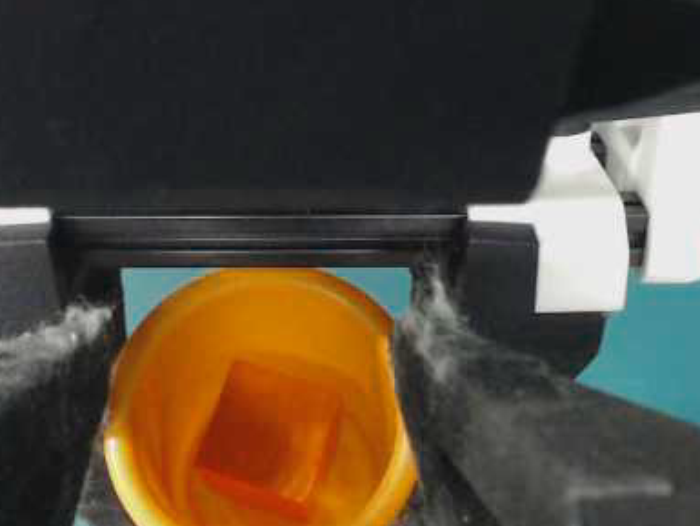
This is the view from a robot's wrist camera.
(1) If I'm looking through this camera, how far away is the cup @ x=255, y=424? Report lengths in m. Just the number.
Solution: 0.168
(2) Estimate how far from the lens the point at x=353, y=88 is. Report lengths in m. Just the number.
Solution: 0.085
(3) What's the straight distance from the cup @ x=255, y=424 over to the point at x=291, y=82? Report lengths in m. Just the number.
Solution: 0.091
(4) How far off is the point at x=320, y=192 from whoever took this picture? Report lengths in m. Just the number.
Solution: 0.094
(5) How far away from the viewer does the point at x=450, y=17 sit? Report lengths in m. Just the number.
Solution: 0.081
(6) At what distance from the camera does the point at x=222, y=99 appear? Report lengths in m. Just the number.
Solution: 0.085
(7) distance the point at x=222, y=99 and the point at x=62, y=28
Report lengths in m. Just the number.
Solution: 0.013
